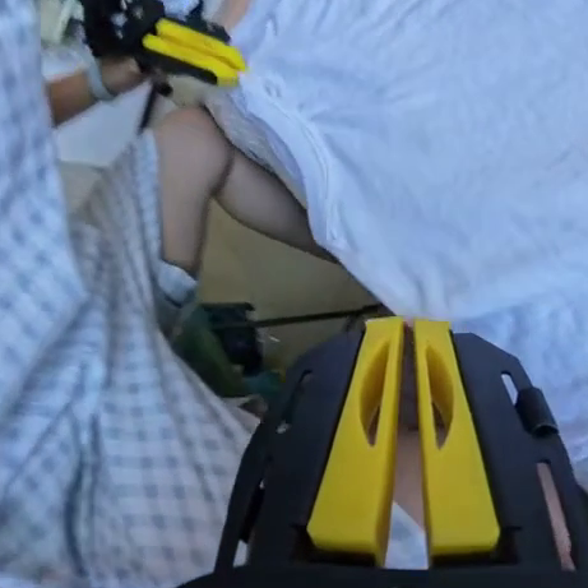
Comparing the spot at pixel [171, 300] with the spot at pixel [470, 264], the object at greater depth is the spot at pixel [171, 300].
The estimated distance from the spot at pixel [512, 480] to the spot at pixel [389, 120] is 25.6 centimetres.
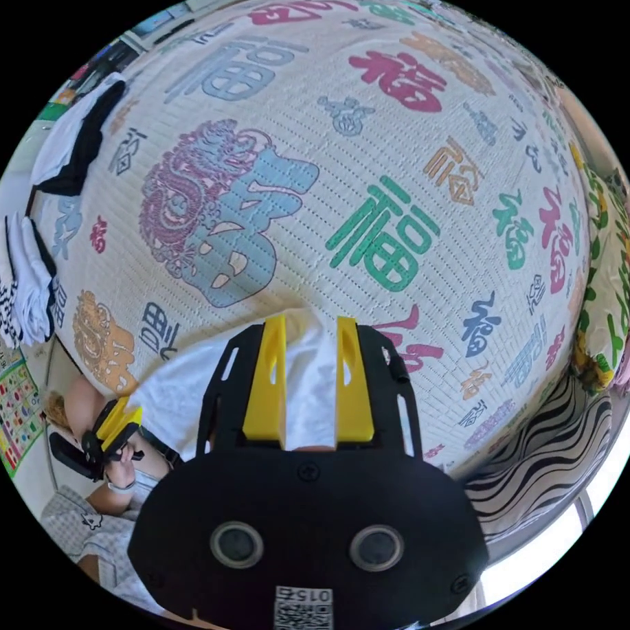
Comparing the spot at pixel [146, 393] with the spot at pixel [188, 251], the object at greater depth is the spot at pixel [146, 393].
The estimated distance from the spot at pixel [442, 250] to the spot at pixel [146, 393] is 50.6 centimetres.
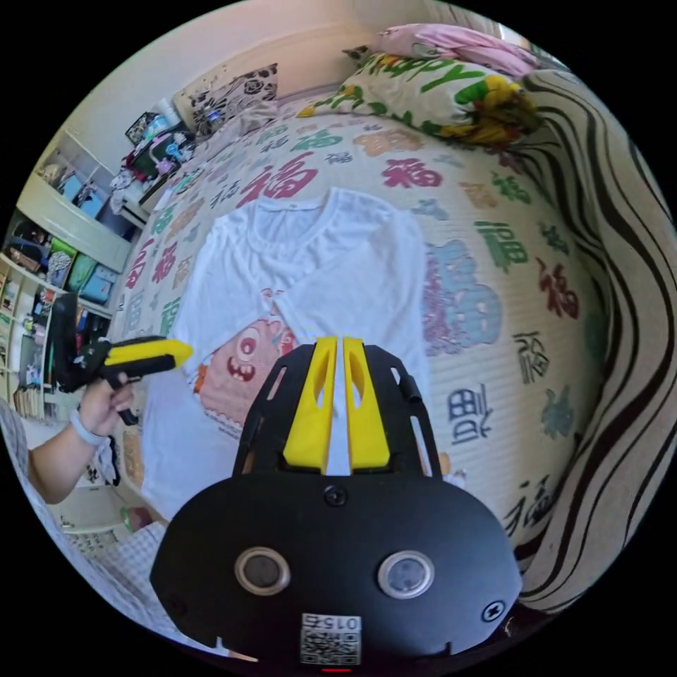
Comparing the spot at pixel [221, 399] with the spot at pixel [459, 382], the object at greater depth is the spot at pixel [221, 399].
The estimated distance from the spot at pixel [221, 399] to the spot at pixel [242, 218] is 42.8 centimetres.
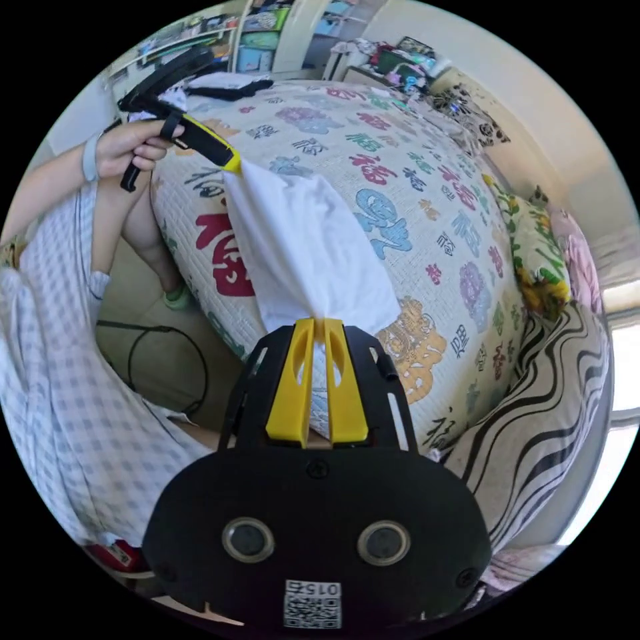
The estimated distance from the spot at pixel [471, 395] to the spot at pixel [437, 263] is 39.0 centimetres.
